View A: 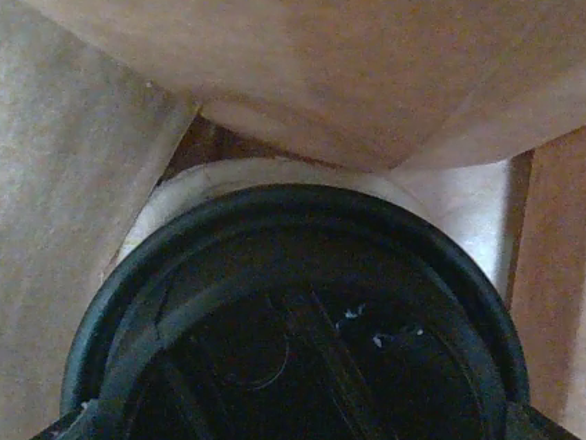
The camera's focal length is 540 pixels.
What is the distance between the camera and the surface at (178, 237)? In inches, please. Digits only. 4.0
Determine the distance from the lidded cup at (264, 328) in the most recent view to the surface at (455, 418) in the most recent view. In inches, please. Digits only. 1.5
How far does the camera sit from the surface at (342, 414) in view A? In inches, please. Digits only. 3.9
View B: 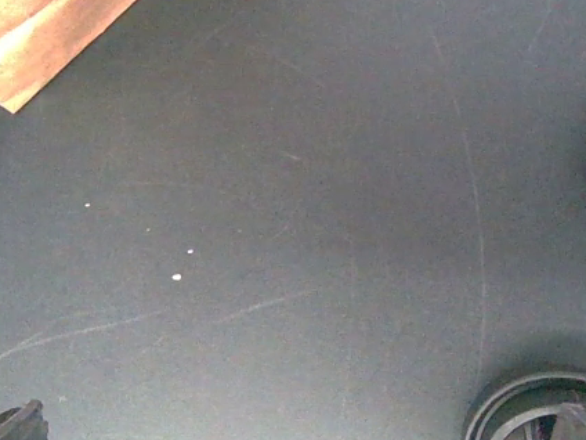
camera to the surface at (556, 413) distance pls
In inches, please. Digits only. 8.8
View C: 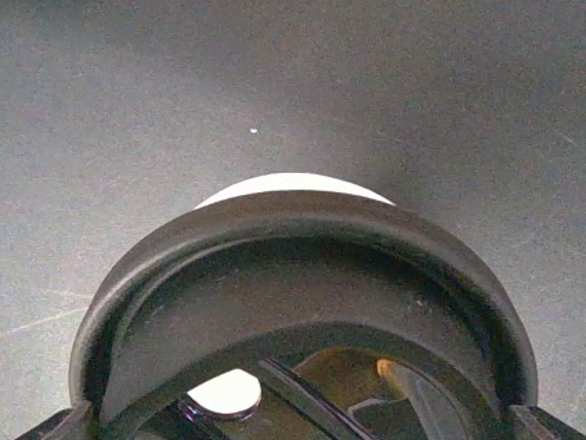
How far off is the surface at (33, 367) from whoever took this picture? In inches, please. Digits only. 11.4
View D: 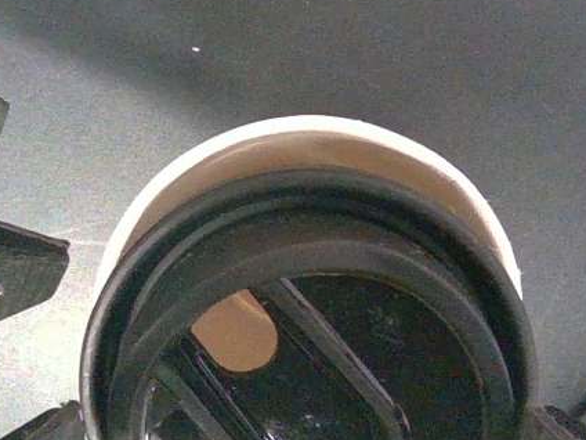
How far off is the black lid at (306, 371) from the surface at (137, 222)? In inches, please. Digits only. 1.7
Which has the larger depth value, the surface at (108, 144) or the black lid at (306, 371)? surface at (108, 144)
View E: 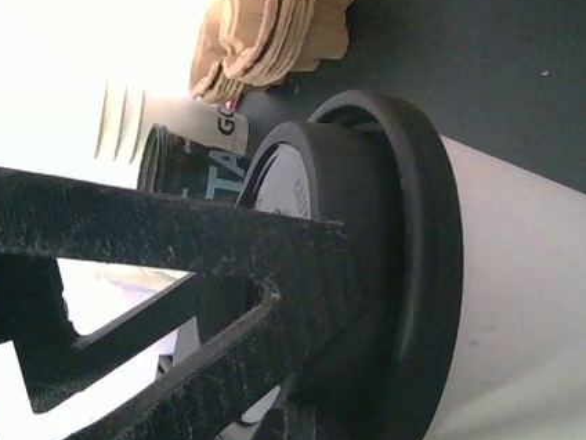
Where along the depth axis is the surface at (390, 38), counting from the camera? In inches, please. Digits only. 13.0
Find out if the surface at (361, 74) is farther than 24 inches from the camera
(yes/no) no
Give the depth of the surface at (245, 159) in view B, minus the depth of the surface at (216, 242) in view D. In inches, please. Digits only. 9.7
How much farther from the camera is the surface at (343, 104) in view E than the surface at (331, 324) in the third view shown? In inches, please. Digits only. 1.7
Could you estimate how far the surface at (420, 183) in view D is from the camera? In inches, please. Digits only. 4.1
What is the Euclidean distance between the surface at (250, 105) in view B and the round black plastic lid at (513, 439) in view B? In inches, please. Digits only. 9.4
